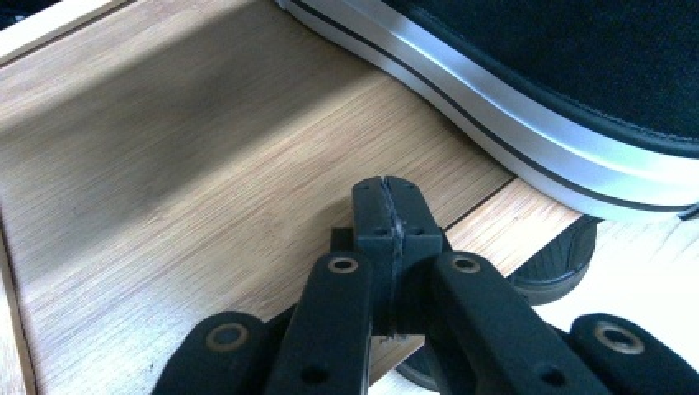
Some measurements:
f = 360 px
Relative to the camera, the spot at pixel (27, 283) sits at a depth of 125 mm.
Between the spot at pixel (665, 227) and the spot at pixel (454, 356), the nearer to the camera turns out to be the spot at pixel (454, 356).
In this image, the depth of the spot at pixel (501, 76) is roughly 114 mm.
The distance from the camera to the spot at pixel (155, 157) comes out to 143 mm.
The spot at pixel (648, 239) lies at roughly 275 mm from the camera.
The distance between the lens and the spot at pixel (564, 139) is 109 mm.
